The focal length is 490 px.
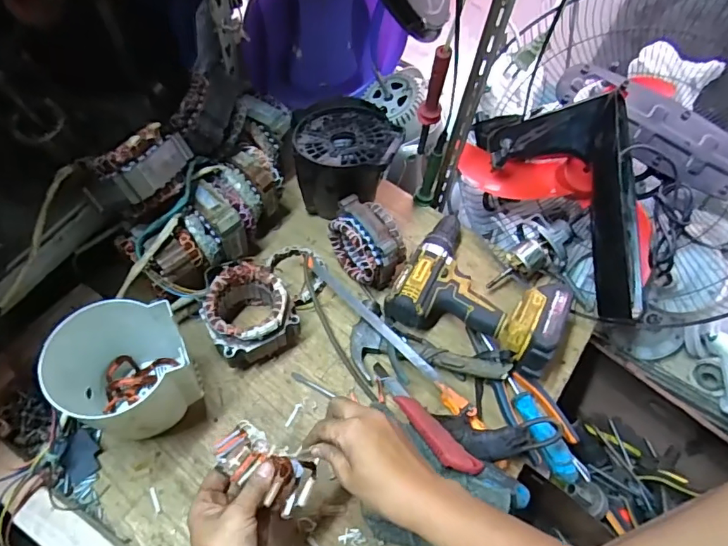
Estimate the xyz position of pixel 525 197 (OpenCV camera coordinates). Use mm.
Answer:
(249, -117, 766)

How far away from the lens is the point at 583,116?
0.65 meters

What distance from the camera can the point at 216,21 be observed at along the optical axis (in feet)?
2.19

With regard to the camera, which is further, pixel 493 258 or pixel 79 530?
pixel 493 258

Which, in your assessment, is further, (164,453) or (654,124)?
(654,124)

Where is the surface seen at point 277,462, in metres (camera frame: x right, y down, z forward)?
(-0.077, 0.169, 0.437)

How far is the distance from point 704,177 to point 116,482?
843mm

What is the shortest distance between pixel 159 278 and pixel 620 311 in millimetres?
568

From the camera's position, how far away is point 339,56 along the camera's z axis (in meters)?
0.81

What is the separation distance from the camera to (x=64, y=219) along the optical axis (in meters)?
0.61

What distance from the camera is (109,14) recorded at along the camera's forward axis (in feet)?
1.87

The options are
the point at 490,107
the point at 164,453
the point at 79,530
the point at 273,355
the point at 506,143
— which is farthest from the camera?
the point at 490,107

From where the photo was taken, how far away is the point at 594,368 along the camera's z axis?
33.70 inches

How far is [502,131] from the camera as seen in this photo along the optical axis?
0.73m

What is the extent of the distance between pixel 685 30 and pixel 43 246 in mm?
939

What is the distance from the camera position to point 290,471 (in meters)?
0.44

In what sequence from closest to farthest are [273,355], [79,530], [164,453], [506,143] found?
[79,530] < [164,453] < [273,355] < [506,143]

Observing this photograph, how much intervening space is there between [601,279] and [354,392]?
0.35 metres

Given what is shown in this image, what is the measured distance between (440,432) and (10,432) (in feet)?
1.60

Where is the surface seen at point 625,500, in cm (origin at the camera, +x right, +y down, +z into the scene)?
(42.6, 37.2, 80.5)

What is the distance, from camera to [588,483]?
2.656 feet

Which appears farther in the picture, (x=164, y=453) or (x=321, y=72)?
(x=321, y=72)

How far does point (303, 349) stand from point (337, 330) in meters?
0.05
